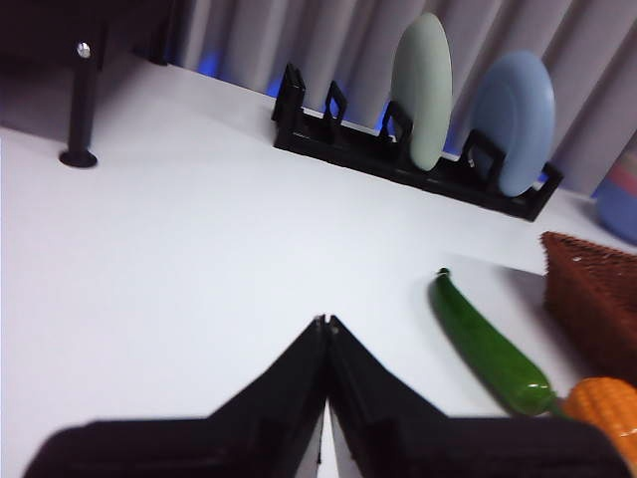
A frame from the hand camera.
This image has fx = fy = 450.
(1) The cucumber at 491,347: nearer than 3.9 inches to the end effector's fingertips?
Solution: No
